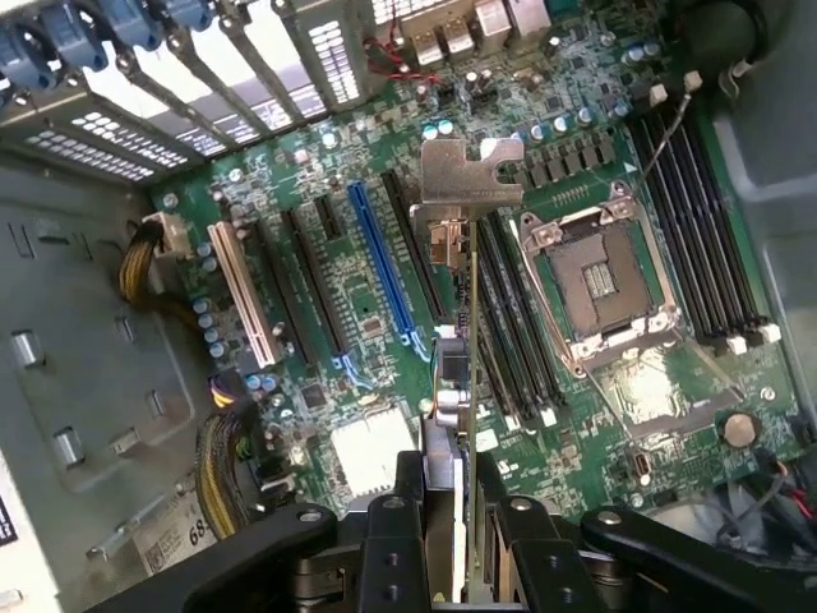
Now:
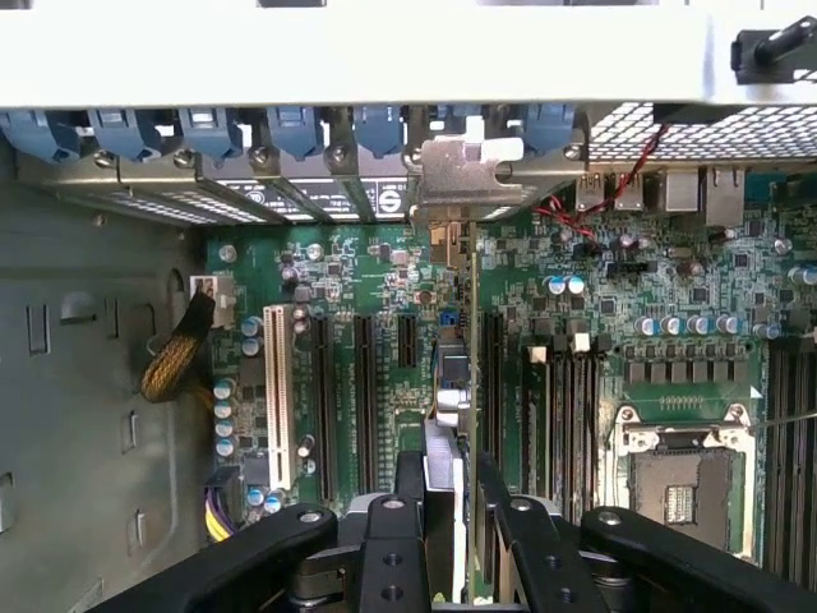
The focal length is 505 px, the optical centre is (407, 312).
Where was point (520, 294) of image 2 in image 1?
[407, 152]
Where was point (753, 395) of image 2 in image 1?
[629, 169]
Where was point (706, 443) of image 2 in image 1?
[602, 221]
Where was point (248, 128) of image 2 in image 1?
[107, 41]
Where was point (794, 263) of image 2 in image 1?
[623, 50]
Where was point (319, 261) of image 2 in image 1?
[242, 181]
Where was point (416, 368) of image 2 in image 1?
[344, 237]
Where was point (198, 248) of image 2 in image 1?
[148, 206]
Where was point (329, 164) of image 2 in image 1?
[172, 50]
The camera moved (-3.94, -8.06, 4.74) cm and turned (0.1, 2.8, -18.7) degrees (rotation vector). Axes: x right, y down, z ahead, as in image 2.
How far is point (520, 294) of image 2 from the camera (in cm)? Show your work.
Same point in image 1: (407, 152)
Lens distortion: small
With the camera's turn undone = (407, 152) rotated by (-0.1, -2.8, 18.7) degrees = (434, 158)
Shift in y = 158 - 294 = -136 px
Pixels from centre = 158 - 312 = -154 px
Depth = (focal length · move down - pixels from centre · move ahead) / shift = (505 · (-8.06) - (-154) · 4.74) / (-136) = (-4070.3 - (-729.96)) / (-136) = -3340.34 / (-136) = 24.6 cm
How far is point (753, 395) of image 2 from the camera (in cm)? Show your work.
Same point in image 1: (629, 169)
Lens distortion: small
With the camera's turn undone = (629, 169) rotated by (-0.1, -2.8, 18.7) degrees = (633, 246)
Shift in y = 246 - 395 = -149 px
Pixels from centre = 246 - 312 = -66 px
Depth = (focal length · move down - pixels from centre · move ahead) / shift = (505 · (-8.06) - (-66) · 4.74) / (-149) = (-4070.3 - (-312.84)) / (-149) = -3757.46 / (-149) = 25.2 cm
